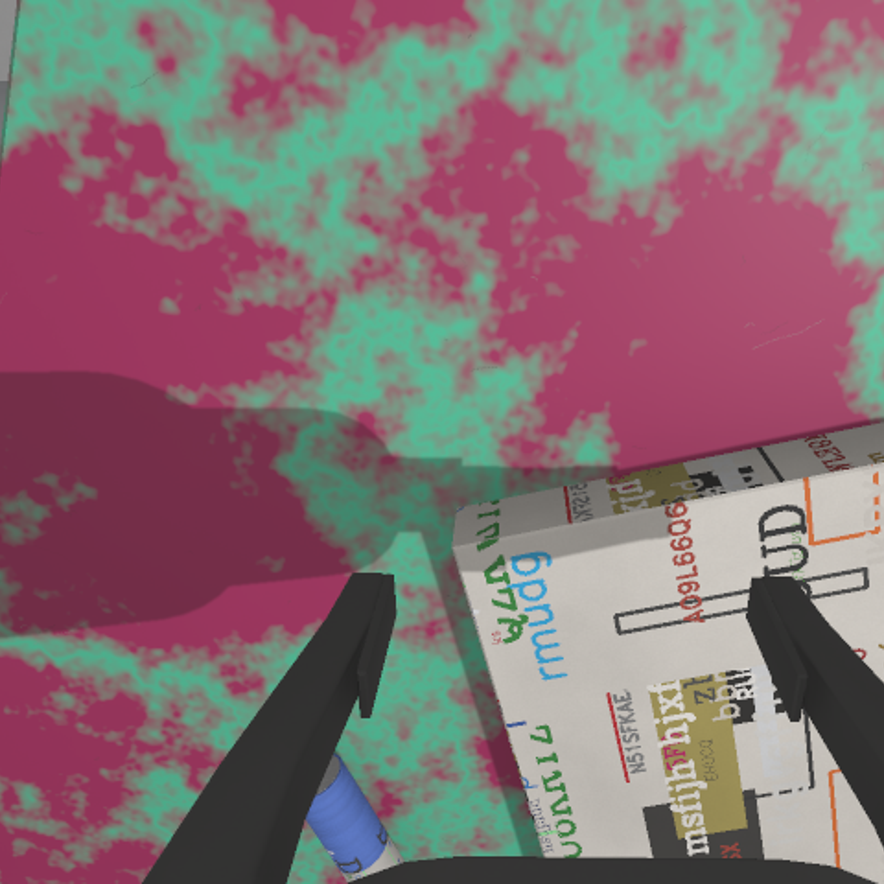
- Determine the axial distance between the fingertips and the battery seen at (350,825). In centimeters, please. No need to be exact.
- About 5 cm.
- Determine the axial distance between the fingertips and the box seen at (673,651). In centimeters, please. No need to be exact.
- About 4 cm.
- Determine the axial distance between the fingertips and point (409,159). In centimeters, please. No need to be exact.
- About 6 cm.
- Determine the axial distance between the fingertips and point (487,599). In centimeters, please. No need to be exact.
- About 4 cm.
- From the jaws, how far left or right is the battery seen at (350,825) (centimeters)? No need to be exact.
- 7 cm to the left.
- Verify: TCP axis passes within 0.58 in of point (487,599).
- No.
